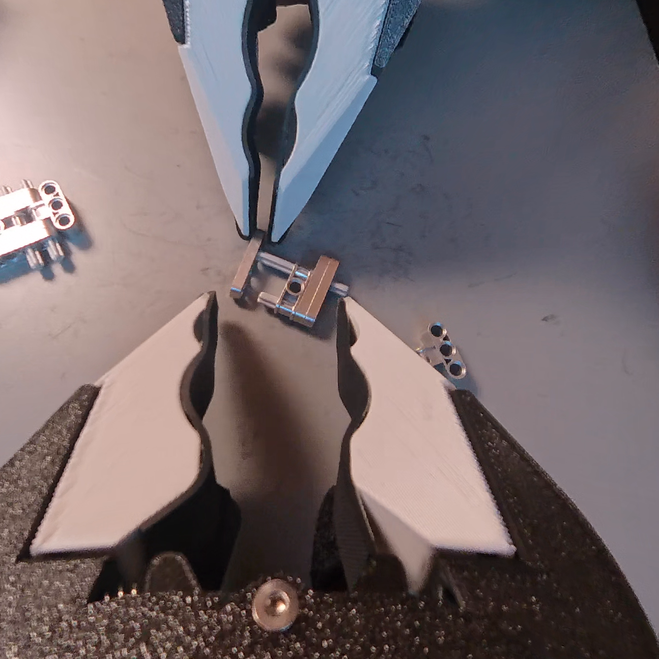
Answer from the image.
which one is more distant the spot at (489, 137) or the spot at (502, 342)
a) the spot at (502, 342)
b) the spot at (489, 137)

b

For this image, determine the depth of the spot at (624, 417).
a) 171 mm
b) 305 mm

a

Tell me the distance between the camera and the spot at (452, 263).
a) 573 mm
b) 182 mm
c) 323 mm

b

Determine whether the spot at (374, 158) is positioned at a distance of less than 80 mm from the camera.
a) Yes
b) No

b

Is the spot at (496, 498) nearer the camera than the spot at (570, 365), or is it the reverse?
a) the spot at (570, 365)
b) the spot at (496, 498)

b

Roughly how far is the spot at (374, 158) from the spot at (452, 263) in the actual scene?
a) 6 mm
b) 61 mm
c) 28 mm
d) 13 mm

b

